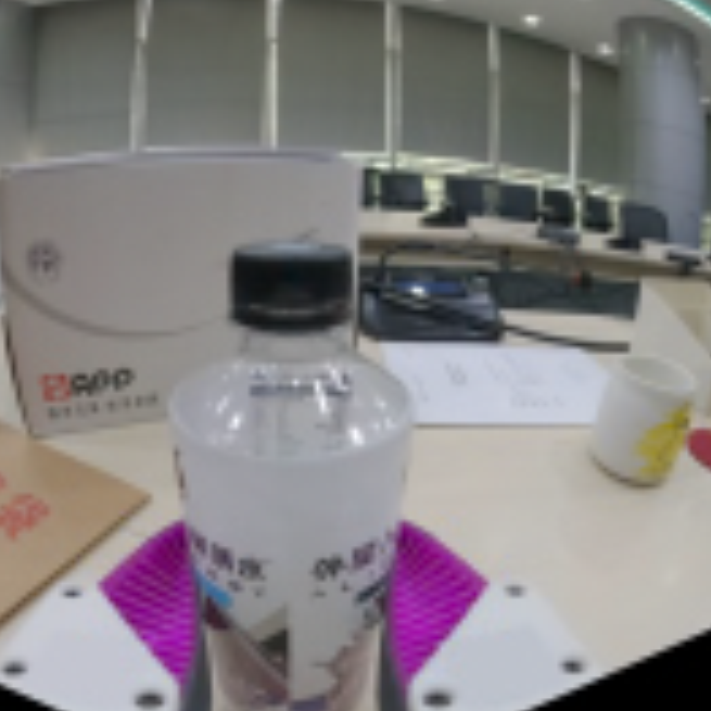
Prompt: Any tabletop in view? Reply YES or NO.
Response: YES

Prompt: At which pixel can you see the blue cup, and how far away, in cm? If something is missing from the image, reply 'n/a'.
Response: n/a

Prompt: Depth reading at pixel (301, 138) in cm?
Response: 469.2

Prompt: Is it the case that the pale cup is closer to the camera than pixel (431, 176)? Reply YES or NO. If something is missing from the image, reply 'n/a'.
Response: YES

